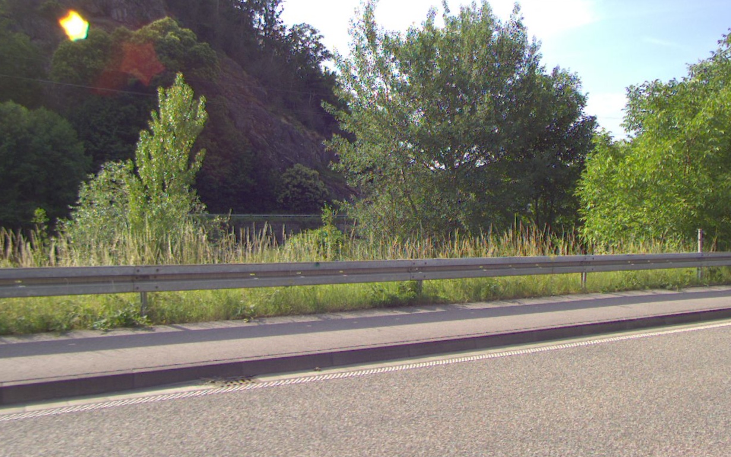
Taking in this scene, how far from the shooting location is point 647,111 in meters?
14.9

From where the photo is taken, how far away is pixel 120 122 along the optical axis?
75429 mm

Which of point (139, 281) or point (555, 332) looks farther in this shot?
point (555, 332)

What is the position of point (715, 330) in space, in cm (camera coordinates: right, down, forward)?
(462, 129, 791)

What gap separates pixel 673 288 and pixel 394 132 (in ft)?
57.3

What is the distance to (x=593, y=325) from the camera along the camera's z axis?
804 cm

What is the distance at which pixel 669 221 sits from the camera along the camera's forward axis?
15.9m

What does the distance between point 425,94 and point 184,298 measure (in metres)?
21.8

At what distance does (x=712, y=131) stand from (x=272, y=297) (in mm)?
12276

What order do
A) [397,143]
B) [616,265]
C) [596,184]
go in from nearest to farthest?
[616,265]
[596,184]
[397,143]

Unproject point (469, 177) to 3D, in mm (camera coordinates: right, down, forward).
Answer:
(4979, -2336, 28213)

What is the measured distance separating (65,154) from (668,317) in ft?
204

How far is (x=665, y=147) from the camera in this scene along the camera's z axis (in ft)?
46.0

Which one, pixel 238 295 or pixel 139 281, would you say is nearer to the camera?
pixel 139 281

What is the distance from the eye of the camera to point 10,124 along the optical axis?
5474 cm

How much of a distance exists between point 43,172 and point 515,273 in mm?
63204

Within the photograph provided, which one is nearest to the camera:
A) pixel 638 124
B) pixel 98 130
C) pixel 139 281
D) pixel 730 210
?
pixel 139 281

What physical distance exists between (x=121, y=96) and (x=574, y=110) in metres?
62.1

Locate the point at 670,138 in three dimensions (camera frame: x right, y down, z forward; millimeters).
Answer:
(7179, -2041, 13967)

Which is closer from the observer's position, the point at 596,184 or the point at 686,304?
the point at 686,304

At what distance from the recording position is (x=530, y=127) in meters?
30.6

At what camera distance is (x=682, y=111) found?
46.8 feet

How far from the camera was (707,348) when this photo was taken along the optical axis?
6.79 meters
